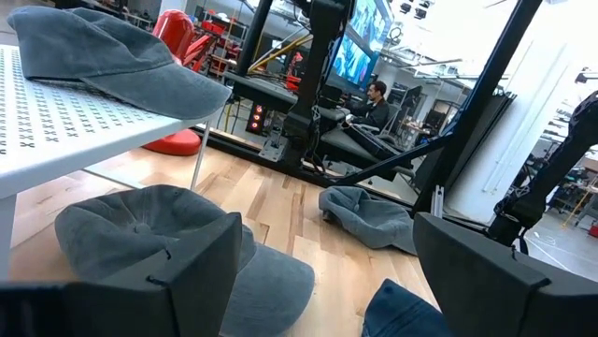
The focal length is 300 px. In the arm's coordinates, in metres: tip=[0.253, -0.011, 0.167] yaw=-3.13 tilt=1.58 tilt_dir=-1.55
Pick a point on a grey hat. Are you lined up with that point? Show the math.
Grey hat: at (84, 46)
Where the gripper would land if lowered vertically: below the image
Gap right in the image: about -0.228 m
Gap up in the image: about 0.207 m
Image right, in the arm's axes = (cos(yaw), sin(yaw)) = (cos(-3.13), sin(-3.13)) = (-1.000, -0.012)
Image up, in the arm's axes = (-sin(yaw), cos(yaw)) = (0.012, -1.000)
Move = gap right * image right + gap up * image up = -0.228 * (-1.000, -0.012) + 0.207 * (0.012, -1.000) = (0.230, -0.204) m
Goal = tip + move = (0.253, -0.011) + (0.230, -0.204) = (0.483, -0.215) m
Distance to move = sqrt(0.230^2 + (-0.204)^2) = 0.307 m
Lined up (within 0.02 m)? 0.307 >= 0.02, so no
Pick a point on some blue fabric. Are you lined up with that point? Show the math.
Blue fabric: at (402, 315)
Where the gripper would land if lowered vertically: below the image
Gap right in the image: about 0.156 m
Gap up in the image: about 0.154 m
Image right, in the arm's axes = (cos(yaw), sin(yaw)) = (cos(-3.13), sin(-3.13)) = (-1.000, -0.012)
Image up, in the arm's axes = (-sin(yaw), cos(yaw)) = (0.012, -1.000)
Move = gap right * image right + gap up * image up = 0.156 * (-1.000, -0.012) + 0.154 * (0.012, -1.000) = (-0.154, -0.156) m
Goal = tip + move = (0.253, -0.011) + (-0.154, -0.156) = (0.099, -0.167) m
Distance to move = sqrt((-0.154)^2 + (-0.156)^2) = 0.219 m
Lined up (within 0.02 m)? 0.219 >= 0.02, so no
